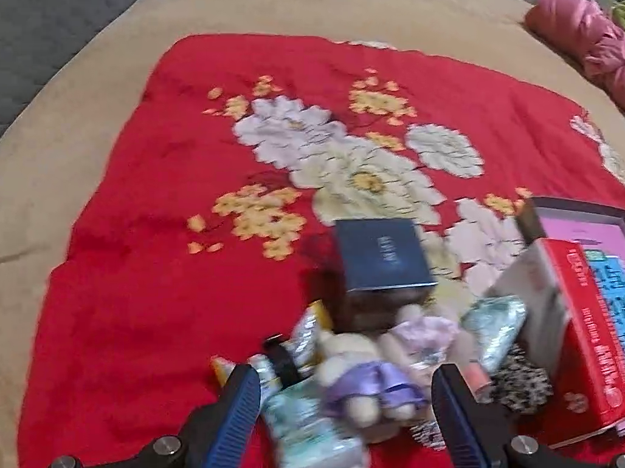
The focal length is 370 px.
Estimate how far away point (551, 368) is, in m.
0.27
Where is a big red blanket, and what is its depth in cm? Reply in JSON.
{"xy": [253, 140], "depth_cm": 43.9}
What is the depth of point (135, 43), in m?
0.53
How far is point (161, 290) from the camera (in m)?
0.30
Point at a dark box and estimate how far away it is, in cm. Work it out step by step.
Location: (388, 274)
Edges: (343, 276), (429, 268)
Size in the image = sqrt((429 - 343)^2 + (276 - 268)^2) = 86 px
Real size ≈ 7.1 cm
Depth = focal length * real size / size in the image = 370 * 7.1 / 86 = 30.5 cm
